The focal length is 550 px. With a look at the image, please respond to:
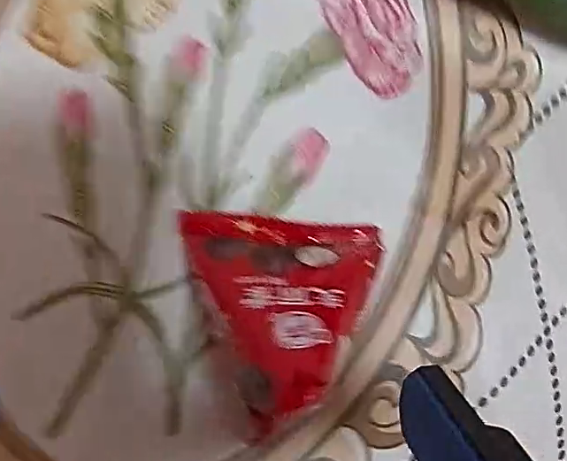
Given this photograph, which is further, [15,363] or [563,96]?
[563,96]

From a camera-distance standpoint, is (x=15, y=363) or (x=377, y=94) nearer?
(x=15, y=363)

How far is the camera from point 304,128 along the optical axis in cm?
16.0

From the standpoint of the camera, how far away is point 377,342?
163 mm

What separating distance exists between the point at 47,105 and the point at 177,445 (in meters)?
0.107

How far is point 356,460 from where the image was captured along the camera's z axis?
0.161 m

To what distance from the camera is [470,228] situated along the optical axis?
16.9cm

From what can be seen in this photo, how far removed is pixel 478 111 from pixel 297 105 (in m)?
0.061

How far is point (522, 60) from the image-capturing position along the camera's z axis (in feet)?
0.563

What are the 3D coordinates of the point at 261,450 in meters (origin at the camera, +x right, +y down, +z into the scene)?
(-0.005, 0.066, 0.154)

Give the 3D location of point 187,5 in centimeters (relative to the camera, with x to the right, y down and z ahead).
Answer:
(-2.7, -6.7, 15.2)

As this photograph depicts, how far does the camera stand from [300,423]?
0.518 feet

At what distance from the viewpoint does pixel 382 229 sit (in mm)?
164

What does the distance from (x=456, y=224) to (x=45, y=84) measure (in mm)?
133

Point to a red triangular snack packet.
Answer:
(284,315)

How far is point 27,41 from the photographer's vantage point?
0.471 ft

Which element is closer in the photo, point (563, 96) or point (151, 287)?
point (151, 287)

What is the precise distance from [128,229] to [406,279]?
85mm
